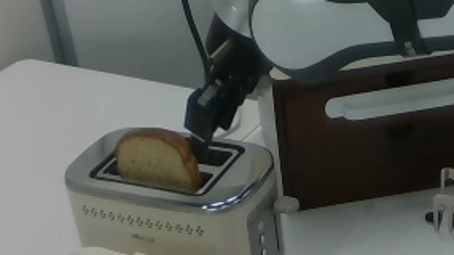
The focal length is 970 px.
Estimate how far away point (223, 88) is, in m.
0.97
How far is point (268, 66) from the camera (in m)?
0.96
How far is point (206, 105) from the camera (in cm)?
95.6
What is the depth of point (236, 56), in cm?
94.1
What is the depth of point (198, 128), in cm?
99.7
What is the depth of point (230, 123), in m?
1.08
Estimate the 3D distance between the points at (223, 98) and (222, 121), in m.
0.10
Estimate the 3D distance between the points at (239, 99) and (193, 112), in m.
0.09
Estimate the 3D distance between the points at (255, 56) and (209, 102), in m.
0.07
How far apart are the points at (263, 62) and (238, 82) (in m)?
0.05
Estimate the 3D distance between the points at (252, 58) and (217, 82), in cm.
5.0
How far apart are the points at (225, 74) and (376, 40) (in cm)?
25.6
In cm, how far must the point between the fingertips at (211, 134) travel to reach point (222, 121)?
2.4
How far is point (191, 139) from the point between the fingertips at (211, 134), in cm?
4.1
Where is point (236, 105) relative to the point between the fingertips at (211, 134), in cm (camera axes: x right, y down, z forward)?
2.9, -3.1, -0.9
